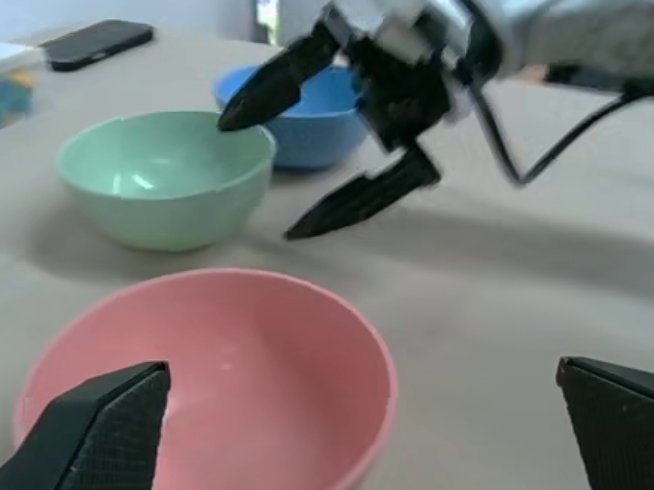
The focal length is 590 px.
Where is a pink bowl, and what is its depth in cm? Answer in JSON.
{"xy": [283, 399], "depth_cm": 27.0}
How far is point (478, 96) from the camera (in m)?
0.33
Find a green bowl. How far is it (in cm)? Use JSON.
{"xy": [167, 183], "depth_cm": 43.2}
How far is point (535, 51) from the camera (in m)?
0.31
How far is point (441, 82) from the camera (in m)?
0.30
